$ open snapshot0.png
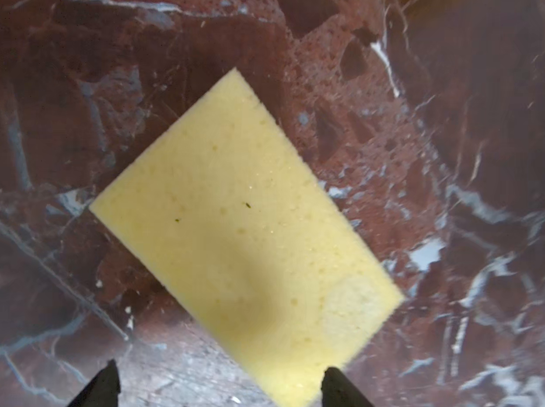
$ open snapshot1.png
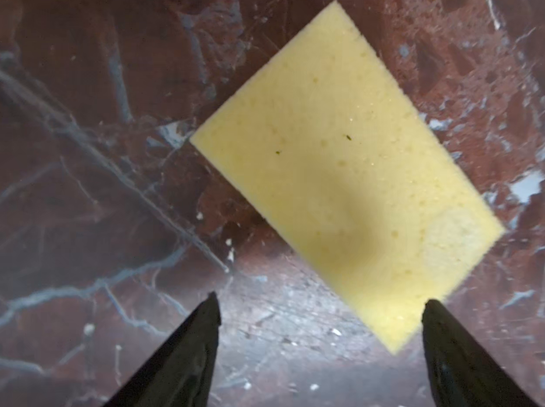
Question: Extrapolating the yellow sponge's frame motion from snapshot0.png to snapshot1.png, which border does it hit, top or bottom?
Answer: top

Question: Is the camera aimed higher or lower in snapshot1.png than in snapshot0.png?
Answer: lower

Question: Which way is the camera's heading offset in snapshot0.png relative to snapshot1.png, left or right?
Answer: right

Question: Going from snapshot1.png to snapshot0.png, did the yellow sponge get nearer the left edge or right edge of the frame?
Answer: left edge

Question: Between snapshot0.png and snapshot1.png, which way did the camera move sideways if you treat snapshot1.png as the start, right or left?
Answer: right

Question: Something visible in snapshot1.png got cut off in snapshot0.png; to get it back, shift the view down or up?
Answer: down

